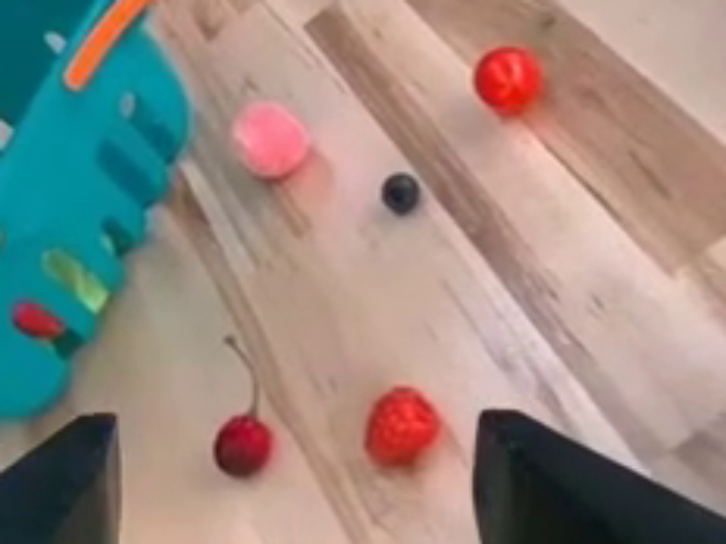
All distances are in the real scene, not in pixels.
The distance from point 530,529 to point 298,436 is 298 mm.
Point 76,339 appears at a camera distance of 447 mm.
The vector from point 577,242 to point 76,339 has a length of 221 mm.
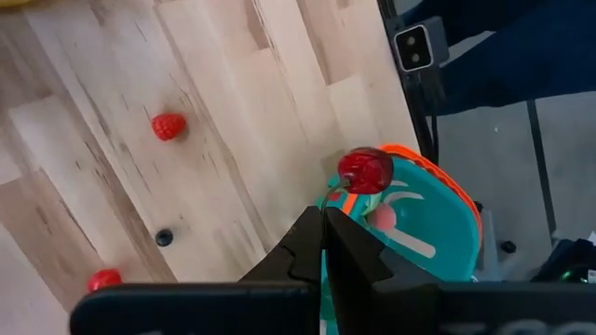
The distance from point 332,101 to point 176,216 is 198 mm.
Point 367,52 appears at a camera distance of 338 mm.
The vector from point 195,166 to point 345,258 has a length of 238 mm.
